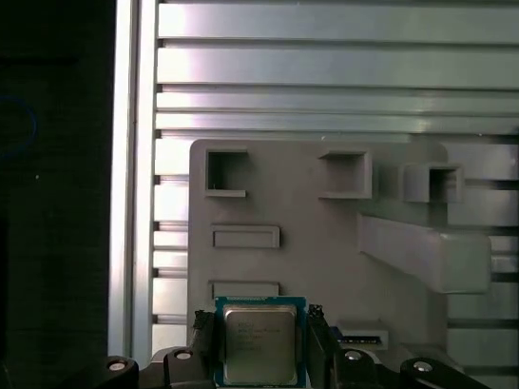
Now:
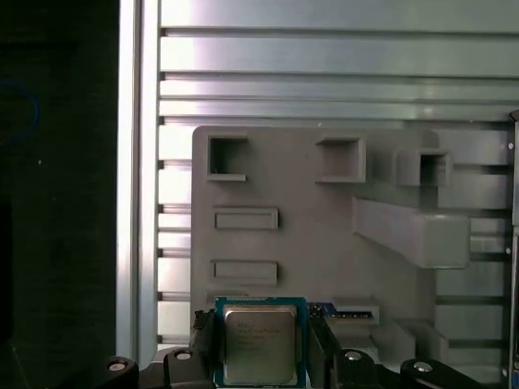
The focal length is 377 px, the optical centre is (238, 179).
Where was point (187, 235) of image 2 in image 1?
[184, 254]
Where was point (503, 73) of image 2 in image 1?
[511, 85]
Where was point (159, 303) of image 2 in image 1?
[154, 326]
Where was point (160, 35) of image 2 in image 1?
[157, 46]
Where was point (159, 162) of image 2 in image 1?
[155, 177]
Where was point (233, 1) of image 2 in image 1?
[232, 12]
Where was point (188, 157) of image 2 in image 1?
[185, 172]
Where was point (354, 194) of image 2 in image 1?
[359, 211]
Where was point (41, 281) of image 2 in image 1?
[36, 298]
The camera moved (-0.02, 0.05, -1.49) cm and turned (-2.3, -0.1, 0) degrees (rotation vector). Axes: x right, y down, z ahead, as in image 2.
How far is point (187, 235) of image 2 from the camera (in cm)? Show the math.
In image 1: (184, 254)
Lens distortion: small
With the camera's turn undone = (184, 254) rotated by (2.3, 0.1, 0) degrees = (185, 238)
Disparity in y = 238 − 235 = 3 px, too small to triangulate
Estimated depth ≈ 34.1 cm
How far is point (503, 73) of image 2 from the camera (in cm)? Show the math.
In image 1: (511, 85)
Lens distortion: small
With the camera's turn undone = (511, 85) rotated by (2.3, 0.1, 0) degrees = (515, 69)
Disparity in x = 515 − 503 = 12 px
Pixels from centre = 515 − 238 = 277 px
Depth = (focal length × move right − pixels from centre × move ahead) ÷ disparity = (377 × (-0.02) − 277 × (-1.49)) ÷ 12 = (-7.54 − (-412.73)) ÷ 12 = 405.19 ÷ 12 = 33.8 cm
